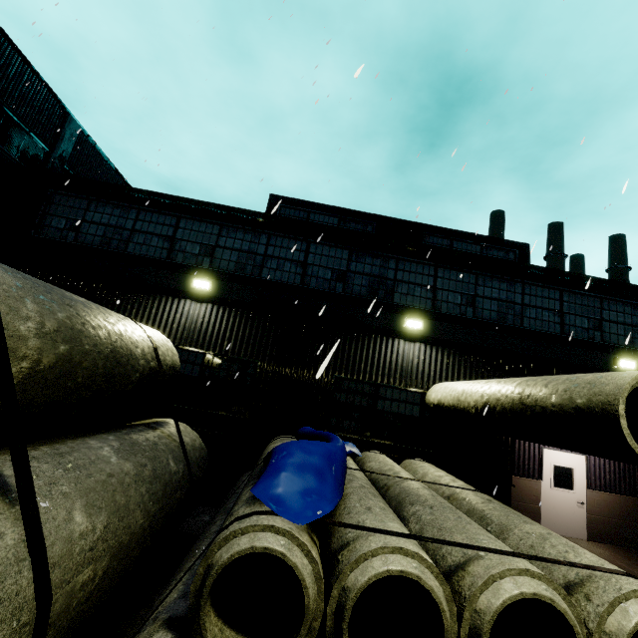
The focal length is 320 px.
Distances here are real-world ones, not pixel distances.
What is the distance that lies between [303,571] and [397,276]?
26.4ft

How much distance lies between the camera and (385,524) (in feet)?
10.2

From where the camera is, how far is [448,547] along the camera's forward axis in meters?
3.24

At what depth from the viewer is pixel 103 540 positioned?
9.61 ft

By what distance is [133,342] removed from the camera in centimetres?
494

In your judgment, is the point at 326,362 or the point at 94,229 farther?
the point at 94,229

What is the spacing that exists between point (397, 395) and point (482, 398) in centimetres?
294

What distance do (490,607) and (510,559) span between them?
0.47 metres

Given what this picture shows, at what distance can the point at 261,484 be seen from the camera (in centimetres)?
317

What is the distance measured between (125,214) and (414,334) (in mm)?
9050

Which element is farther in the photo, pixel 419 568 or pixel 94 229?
pixel 94 229

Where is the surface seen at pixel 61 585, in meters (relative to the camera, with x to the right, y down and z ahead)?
(-1.92, 1.99, 2.38)

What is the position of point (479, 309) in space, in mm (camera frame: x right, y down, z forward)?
(4735, -279, 9383)

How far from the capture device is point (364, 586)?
98.0 inches

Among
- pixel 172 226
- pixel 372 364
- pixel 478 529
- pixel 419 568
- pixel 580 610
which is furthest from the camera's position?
pixel 172 226

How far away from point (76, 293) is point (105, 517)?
761cm

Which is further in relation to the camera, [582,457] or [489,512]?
[582,457]

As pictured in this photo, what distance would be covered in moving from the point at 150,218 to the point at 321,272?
527cm

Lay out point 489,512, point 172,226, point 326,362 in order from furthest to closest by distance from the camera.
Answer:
1. point 172,226
2. point 489,512
3. point 326,362

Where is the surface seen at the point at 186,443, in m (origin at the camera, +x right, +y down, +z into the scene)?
(-2.37, 2.23, 5.73)

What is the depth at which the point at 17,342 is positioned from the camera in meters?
2.83

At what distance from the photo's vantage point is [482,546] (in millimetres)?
2947

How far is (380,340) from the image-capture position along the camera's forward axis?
29.0 ft
